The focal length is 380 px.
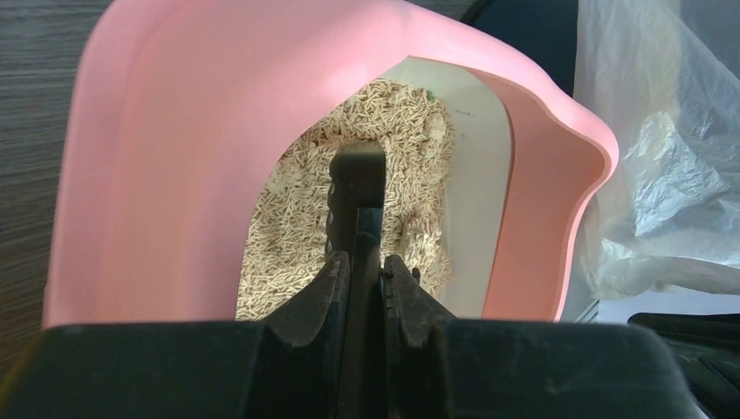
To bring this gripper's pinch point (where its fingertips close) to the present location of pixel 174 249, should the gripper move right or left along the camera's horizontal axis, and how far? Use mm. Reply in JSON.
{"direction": "left", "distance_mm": 47}

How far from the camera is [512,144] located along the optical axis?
0.934 feet

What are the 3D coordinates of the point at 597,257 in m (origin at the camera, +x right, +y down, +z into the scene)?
(0.151, 0.030, 0.248)

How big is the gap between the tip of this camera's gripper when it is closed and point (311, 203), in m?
0.113

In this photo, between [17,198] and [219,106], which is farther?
[17,198]

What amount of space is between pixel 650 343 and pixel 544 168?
247 mm

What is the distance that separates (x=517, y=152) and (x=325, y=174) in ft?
0.477

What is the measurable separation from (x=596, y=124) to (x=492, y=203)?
11.4 cm

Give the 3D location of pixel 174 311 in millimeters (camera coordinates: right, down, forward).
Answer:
(-49, 25, 95)

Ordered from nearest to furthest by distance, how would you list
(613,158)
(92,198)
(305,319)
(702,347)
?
(305,319) < (92,198) < (613,158) < (702,347)

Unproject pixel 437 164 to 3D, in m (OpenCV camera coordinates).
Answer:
(0.056, -0.039, 0.311)

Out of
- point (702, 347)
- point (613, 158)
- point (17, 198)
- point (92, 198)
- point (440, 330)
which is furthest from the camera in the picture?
point (702, 347)

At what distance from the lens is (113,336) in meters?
0.033

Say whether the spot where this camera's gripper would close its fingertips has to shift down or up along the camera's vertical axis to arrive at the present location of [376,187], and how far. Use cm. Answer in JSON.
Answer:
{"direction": "up", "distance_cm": 2.9}

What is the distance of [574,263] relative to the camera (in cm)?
28.3

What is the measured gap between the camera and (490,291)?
30.6 centimetres

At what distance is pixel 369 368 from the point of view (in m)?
0.090

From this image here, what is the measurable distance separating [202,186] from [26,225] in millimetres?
152

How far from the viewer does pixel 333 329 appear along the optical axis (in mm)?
81

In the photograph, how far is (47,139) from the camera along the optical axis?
17.6 centimetres

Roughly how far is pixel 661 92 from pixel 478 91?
0.106 m

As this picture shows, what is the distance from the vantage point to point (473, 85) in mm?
263

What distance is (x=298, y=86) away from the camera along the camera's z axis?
3.30 inches

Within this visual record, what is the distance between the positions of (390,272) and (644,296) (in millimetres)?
262

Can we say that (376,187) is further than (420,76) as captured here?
No

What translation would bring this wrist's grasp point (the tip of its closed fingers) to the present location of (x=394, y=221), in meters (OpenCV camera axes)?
(0.022, -0.010, 0.154)

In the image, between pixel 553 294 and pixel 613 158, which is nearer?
pixel 613 158
